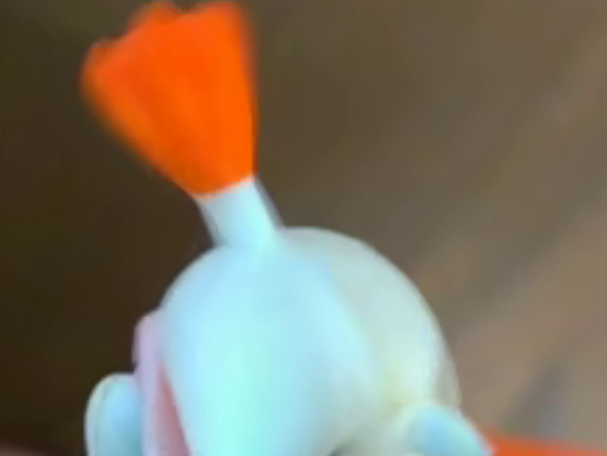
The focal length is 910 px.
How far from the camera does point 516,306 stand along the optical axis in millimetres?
169

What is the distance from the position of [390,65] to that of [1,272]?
7.9 cm

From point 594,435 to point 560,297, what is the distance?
0.083 ft

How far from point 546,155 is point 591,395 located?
0.044 m

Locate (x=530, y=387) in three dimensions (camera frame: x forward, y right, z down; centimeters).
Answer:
(16.8, 4.0, 2.9)

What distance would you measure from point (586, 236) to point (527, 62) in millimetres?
34

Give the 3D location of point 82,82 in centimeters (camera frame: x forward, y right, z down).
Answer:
(16.0, -4.0, -2.6)

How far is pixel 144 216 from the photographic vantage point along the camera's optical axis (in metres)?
0.160

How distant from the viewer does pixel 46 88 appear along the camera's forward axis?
0.159 m

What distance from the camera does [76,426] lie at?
0.157 metres

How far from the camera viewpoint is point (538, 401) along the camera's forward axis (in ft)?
0.552

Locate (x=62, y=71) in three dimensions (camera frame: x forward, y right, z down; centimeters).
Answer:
(16.0, -4.3, -2.8)

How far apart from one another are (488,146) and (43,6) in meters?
0.085

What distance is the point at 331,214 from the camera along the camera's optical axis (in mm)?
165

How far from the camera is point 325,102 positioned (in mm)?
166

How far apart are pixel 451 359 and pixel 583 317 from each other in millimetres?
26

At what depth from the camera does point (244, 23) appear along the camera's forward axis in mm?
165

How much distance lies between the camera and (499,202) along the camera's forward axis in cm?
16.9
